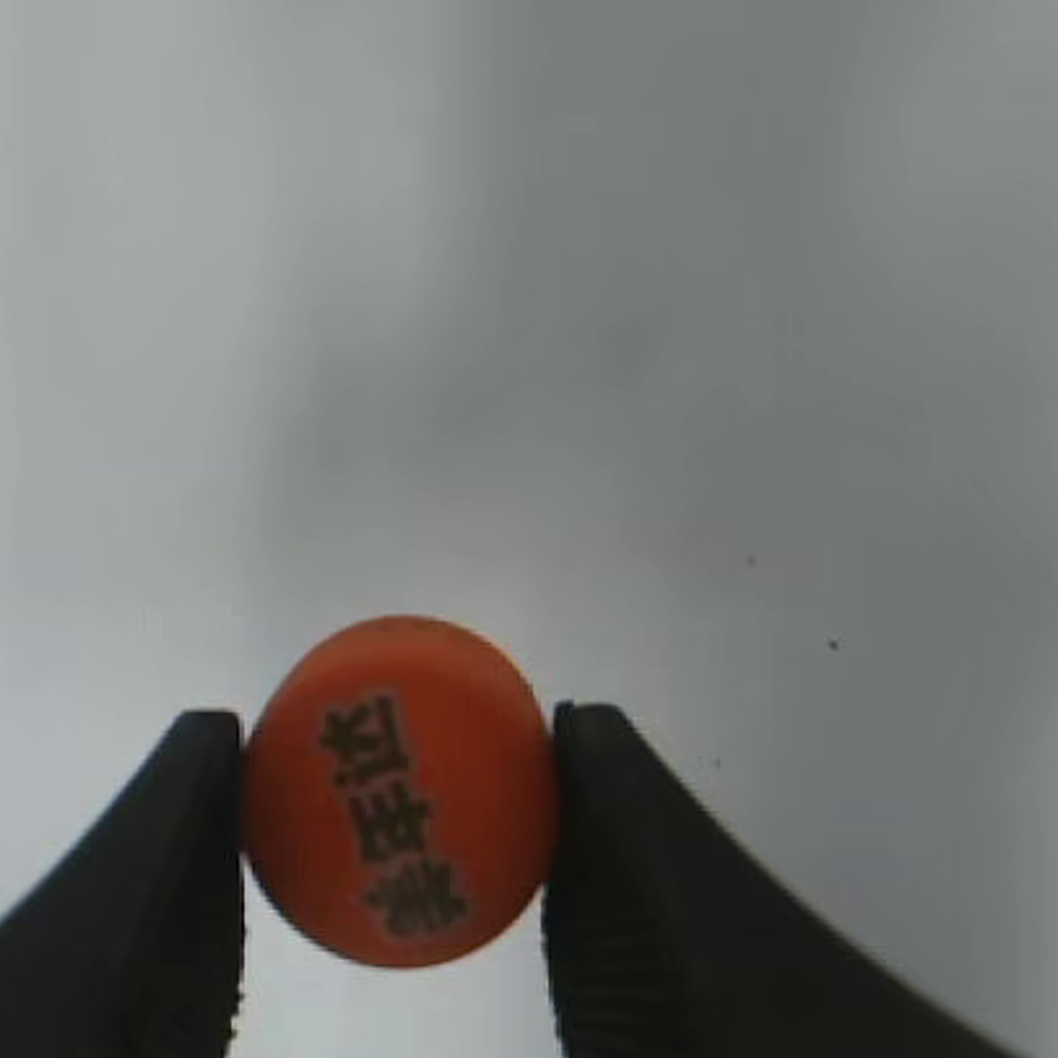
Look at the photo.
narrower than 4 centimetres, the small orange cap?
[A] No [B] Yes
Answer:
[B] Yes
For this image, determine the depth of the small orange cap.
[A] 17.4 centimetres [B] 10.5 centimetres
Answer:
[B] 10.5 centimetres
